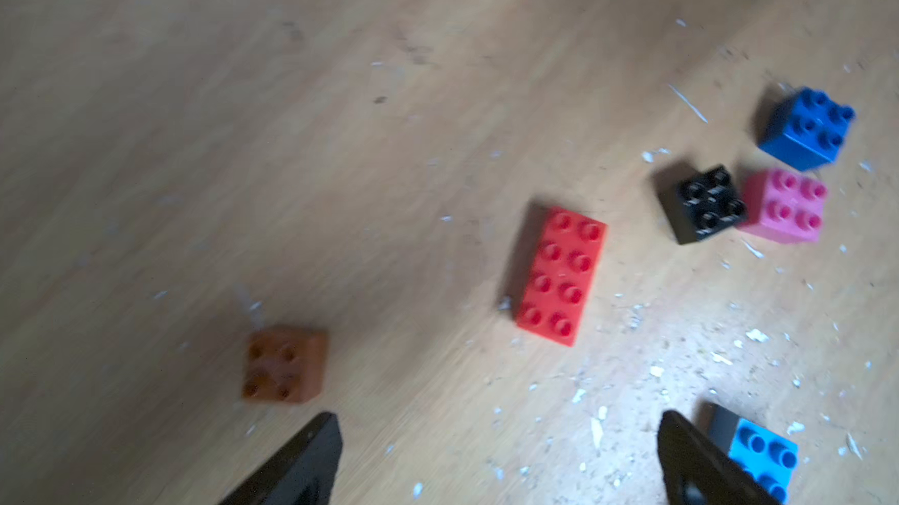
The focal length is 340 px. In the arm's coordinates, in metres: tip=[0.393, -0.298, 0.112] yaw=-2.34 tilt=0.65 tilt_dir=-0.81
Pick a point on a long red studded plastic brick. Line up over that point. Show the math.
Long red studded plastic brick: pixel (572, 238)
Where the gripper would land: (485, 364)
Gap right in the picture ~ 0.046 m
Gap up in the picture ~ 0.062 m
Picture right, in the arm's axes = (cos(yaw), sin(yaw)) = (cos(-2.34), sin(-2.34)) = (-0.696, -0.718)
Picture up, in the arm's axes = (-sin(yaw), cos(yaw)) = (0.718, -0.696)
Move = gap right * picture right + gap up * picture up = 0.046 * (-0.696, -0.718) + 0.062 * (0.718, -0.696) = (0.013, -0.076) m
New position = tip + move = (0.393, -0.298) + (0.013, -0.076) = (0.406, -0.374) m
Distance to move = sqrt(0.013**2 + (-0.076)**2) = 0.077 m
Lined up already (within 0.02 m)? 0.077 >= 0.02, so no
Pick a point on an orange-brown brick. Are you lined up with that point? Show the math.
Orange-brown brick: pixel (286, 351)
Where the gripper would land: (485, 364)
Gap right in the picture ~ -0.098 m
Gap up in the picture ~ 0.009 m
Picture right, in the arm's axes = (cos(yaw), sin(yaw)) = (cos(-2.34), sin(-2.34)) = (-0.696, -0.718)
Picture up, in the arm's axes = (-sin(yaw), cos(yaw)) = (0.718, -0.696)
Move = gap right * picture right + gap up * picture up = -0.098 * (-0.696, -0.718) + 0.009 * (0.718, -0.696) = (0.075, 0.064) m
New position = tip + move = (0.393, -0.298) + (0.075, 0.064) = (0.468, -0.234) m
Distance to move = sqrt(0.075**2 + 0.064**2) = 0.099 m
Lined up (within 0.02 m)? 0.099 >= 0.02, so no
